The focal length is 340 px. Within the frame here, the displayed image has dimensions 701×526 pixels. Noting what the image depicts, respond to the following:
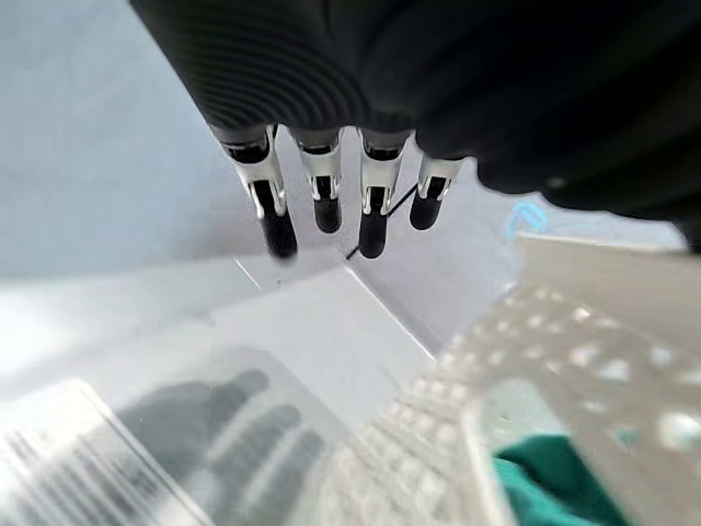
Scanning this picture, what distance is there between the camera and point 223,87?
7.2 cm

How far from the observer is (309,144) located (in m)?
0.108

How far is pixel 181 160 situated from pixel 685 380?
610 mm

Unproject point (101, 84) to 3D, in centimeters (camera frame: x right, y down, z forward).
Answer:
(-40.7, -31.4, 54.3)

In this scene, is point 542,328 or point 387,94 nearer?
point 387,94

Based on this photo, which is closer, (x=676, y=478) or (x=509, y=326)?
(x=676, y=478)

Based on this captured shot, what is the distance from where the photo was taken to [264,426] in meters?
0.171

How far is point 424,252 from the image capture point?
479mm

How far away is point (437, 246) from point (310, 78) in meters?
0.425

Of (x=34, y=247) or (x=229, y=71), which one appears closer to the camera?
(x=229, y=71)

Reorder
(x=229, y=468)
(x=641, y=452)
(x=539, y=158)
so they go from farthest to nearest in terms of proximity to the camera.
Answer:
(x=229, y=468)
(x=641, y=452)
(x=539, y=158)

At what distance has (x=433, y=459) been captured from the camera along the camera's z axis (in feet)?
0.510

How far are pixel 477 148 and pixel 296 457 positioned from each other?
16.2 cm

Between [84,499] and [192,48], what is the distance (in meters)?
0.132

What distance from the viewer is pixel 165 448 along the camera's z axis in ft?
0.441

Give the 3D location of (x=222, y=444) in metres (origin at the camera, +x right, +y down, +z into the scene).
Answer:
(-0.059, 0.071, 0.150)

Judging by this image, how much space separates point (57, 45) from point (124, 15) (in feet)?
0.447

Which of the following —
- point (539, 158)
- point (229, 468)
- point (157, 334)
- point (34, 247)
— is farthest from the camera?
point (34, 247)

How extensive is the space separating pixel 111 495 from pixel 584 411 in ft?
0.547

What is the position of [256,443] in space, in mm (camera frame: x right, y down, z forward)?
(-47, 75, 161)

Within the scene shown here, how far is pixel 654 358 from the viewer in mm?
121

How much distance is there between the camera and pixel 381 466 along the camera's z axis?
17.3cm

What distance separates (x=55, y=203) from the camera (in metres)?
0.588
